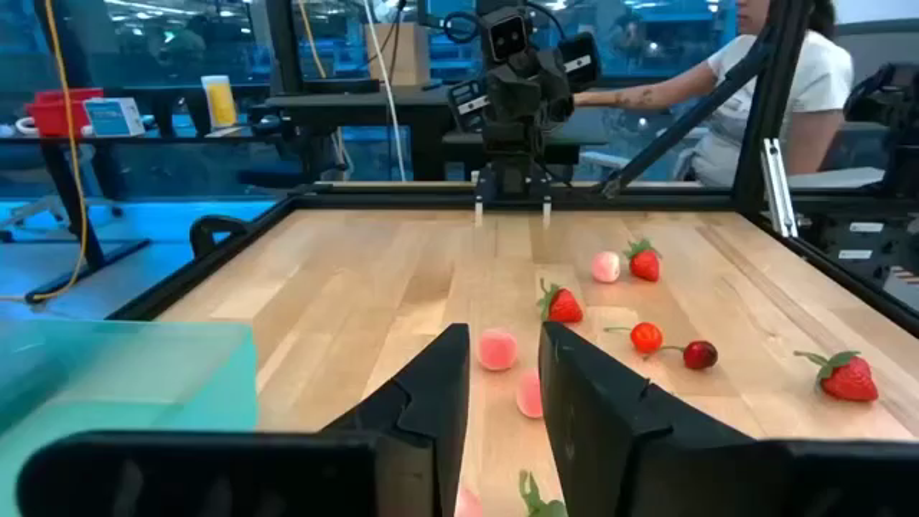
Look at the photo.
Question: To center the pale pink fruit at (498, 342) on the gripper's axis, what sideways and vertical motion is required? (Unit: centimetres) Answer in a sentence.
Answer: Aligning the claw with the pale pink fruit at (498, 342) in the gripper's frame takes 1.7 cm to the right and 13.0 cm down.

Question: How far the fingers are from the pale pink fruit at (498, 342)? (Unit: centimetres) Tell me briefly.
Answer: Around 26.6 cm to the pale pink fruit at (498, 342).

